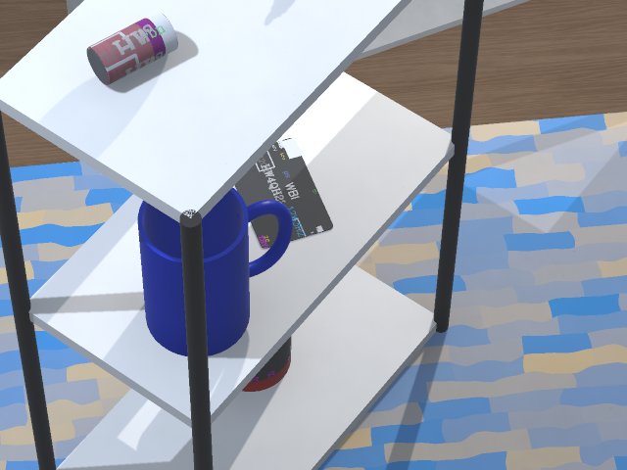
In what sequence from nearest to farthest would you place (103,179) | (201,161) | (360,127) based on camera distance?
(201,161) → (360,127) → (103,179)

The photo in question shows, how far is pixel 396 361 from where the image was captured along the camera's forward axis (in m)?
1.870

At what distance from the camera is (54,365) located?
1.878 m

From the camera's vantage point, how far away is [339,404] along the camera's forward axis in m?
1.846

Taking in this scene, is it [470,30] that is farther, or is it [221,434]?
[221,434]

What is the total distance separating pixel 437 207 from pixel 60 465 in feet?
1.301

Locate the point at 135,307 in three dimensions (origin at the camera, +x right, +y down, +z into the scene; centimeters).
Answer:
(-12.2, 5.0, 161.4)

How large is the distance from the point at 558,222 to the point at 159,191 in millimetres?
658

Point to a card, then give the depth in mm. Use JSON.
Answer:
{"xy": [286, 187], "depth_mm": 1674}

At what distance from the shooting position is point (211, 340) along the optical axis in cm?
157.6

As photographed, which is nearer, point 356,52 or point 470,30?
point 356,52

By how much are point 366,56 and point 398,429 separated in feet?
4.529

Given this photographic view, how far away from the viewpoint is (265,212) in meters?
1.547

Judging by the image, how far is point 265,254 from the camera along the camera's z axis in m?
1.601

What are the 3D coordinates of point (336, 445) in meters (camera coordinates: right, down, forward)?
(0.018, 0.164, 1.834)

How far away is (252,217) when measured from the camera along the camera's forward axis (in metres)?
1.545

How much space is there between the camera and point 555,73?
3.157m

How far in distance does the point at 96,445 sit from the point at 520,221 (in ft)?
1.346
